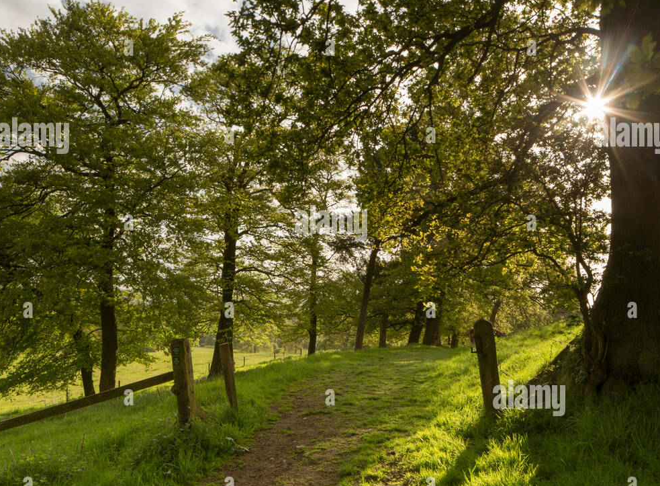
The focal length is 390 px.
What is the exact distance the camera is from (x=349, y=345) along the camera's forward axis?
247ft

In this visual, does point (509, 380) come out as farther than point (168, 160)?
No

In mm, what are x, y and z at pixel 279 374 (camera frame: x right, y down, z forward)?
(-1551, 4092, 11882)

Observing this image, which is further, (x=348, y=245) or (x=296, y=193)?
(x=348, y=245)

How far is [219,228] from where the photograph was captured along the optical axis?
54.6ft

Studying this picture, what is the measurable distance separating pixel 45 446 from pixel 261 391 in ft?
14.7

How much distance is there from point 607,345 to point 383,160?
5035 mm

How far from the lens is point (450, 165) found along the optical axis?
28.1ft

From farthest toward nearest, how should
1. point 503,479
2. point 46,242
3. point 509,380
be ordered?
point 46,242 > point 509,380 > point 503,479

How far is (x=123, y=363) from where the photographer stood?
1825cm

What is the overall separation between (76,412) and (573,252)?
52.0 feet

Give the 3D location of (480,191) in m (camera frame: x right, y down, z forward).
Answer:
(3.03, -1.03, 7.81)

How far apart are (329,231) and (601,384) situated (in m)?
17.9

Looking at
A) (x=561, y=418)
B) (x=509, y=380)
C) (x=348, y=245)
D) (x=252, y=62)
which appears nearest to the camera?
(x=561, y=418)

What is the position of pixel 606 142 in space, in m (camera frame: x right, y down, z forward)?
(4.22, -1.53, 5.94)

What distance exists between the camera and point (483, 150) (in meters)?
8.41

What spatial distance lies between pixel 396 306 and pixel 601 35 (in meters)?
22.0

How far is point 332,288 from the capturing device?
68.5 feet

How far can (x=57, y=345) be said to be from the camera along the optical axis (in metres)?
16.2

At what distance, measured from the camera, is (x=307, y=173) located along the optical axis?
6.92 meters

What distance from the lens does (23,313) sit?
45.0 feet

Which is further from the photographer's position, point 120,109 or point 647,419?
point 120,109

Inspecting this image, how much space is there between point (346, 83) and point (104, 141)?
1171 centimetres
